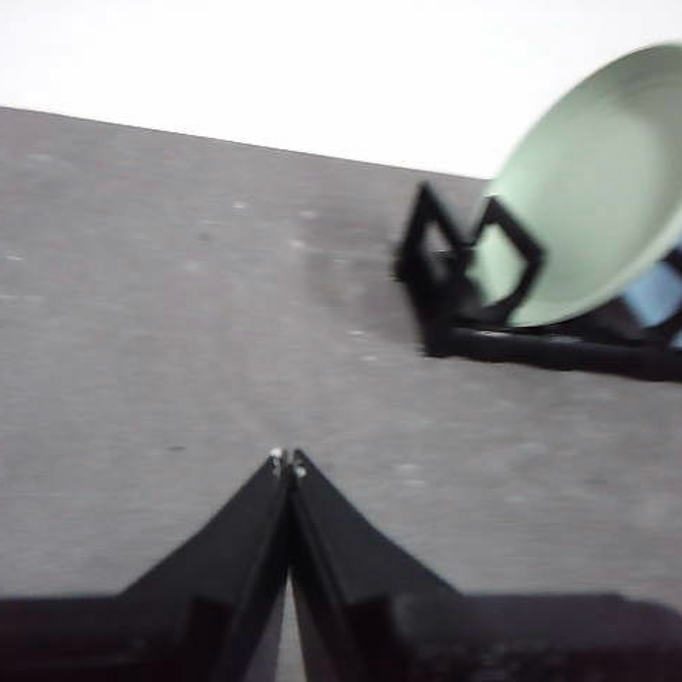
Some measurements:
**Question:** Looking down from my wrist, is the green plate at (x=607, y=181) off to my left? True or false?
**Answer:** false

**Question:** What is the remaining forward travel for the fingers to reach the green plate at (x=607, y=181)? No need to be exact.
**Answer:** 13 inches.

